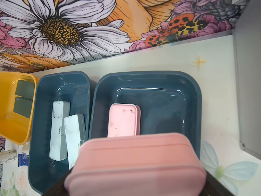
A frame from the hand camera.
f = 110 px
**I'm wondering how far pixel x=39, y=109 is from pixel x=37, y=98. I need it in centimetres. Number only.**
3.9

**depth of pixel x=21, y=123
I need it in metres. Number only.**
0.540

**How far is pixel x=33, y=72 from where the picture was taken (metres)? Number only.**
0.569

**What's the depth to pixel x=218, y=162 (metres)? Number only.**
0.227

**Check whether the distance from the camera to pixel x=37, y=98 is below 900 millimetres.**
Yes.

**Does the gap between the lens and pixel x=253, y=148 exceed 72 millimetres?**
Yes.

